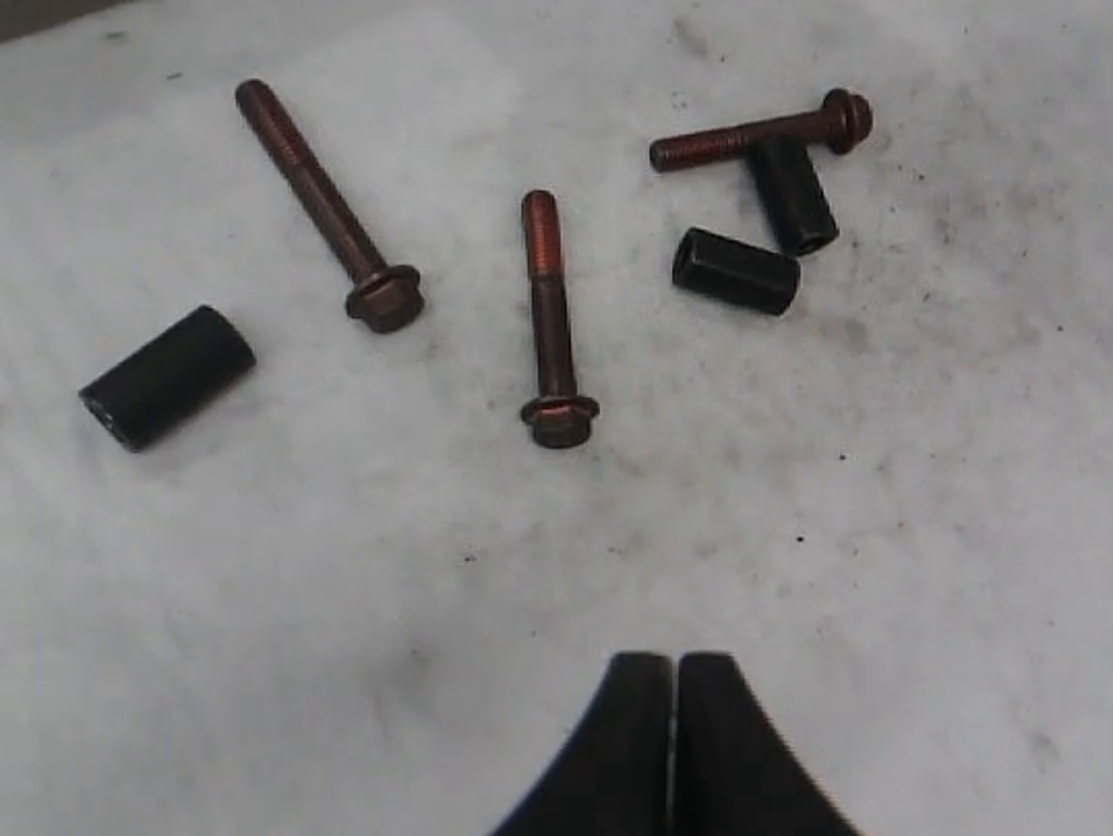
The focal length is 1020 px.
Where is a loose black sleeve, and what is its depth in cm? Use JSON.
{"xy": [168, 373], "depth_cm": 22.9}
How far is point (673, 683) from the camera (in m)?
0.11
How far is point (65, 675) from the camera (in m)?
0.22
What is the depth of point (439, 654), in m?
0.25
